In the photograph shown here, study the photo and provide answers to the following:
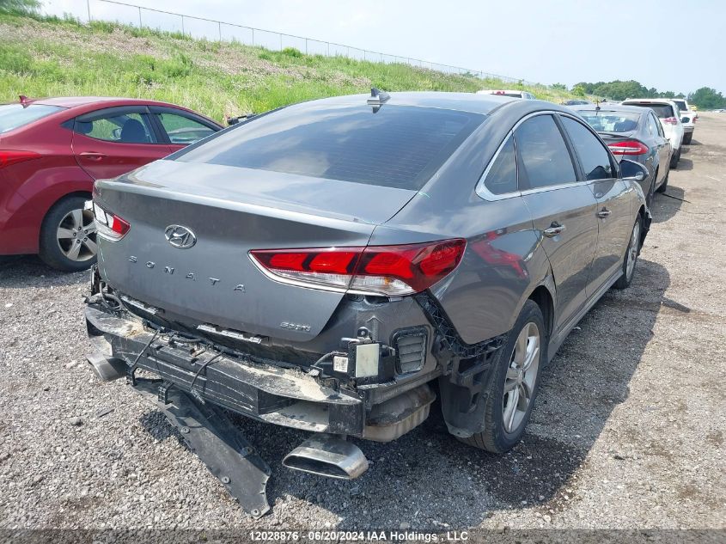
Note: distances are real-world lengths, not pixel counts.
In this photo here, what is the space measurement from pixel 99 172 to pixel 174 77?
20.6 m

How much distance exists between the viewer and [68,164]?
5.51 metres

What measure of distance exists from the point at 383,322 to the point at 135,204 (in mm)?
1273

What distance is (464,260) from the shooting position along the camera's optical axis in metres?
2.41

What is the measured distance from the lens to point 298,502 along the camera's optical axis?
2.68m

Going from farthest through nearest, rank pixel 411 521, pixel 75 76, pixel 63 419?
1. pixel 75 76
2. pixel 63 419
3. pixel 411 521

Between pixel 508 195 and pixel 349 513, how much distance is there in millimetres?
1646

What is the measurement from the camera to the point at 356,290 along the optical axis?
2170 millimetres

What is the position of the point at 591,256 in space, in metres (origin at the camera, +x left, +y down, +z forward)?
(-1.54, -0.10, 4.03)

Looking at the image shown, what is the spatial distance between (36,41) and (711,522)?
3022 centimetres

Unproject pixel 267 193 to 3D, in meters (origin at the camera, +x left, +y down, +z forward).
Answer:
(0.39, -0.32, 2.44)

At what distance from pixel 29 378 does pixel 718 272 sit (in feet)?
22.1

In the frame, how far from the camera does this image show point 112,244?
9.18 feet

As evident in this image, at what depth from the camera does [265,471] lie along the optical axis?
2.70 m

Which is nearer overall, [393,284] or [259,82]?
[393,284]

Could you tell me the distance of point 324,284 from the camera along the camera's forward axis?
2195mm

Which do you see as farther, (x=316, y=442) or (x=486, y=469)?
(x=486, y=469)

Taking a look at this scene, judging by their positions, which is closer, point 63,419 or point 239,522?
point 239,522

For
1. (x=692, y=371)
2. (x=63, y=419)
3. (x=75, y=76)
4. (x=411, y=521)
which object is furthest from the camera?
(x=75, y=76)

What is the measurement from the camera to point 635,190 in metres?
5.18

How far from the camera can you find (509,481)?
9.41 feet

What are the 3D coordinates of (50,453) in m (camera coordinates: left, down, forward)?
(1.56, 0.90, 2.98)

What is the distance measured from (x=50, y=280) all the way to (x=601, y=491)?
492cm
